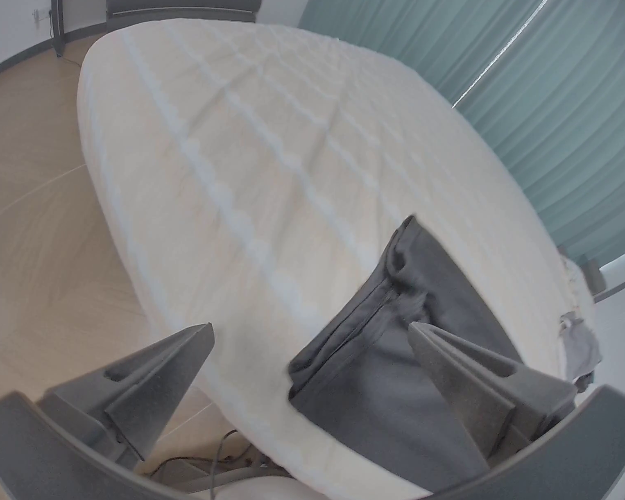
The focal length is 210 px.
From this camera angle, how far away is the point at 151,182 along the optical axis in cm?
13.0

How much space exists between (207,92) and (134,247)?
184 millimetres

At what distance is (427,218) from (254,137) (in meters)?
0.229

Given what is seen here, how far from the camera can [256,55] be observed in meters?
0.257

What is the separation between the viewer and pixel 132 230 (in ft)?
0.404

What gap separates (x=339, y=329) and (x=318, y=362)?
0.090 feet

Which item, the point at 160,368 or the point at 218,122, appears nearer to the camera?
the point at 160,368

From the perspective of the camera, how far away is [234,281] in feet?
0.443

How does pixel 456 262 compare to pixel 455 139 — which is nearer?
pixel 456 262

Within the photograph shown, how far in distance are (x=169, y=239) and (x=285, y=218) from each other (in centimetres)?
8.7

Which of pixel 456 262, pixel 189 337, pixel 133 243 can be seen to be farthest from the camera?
pixel 456 262

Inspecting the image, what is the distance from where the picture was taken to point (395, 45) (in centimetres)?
110.3

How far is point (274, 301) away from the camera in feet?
0.462

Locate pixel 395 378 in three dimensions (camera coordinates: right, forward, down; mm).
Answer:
(66, 153, 104)

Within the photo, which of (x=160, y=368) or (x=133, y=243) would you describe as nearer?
(x=160, y=368)

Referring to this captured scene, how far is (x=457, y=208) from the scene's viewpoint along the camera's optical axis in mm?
311

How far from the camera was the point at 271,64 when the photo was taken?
0.262 meters

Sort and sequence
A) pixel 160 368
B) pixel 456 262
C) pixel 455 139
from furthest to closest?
pixel 455 139
pixel 456 262
pixel 160 368

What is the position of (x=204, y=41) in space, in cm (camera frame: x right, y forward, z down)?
(-17.7, 22.1, -33.3)

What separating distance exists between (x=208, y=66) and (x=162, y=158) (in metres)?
0.182

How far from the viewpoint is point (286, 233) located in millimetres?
163

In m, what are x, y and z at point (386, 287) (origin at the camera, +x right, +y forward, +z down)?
(0.065, 0.181, 0.033)

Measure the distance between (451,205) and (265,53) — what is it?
410 mm
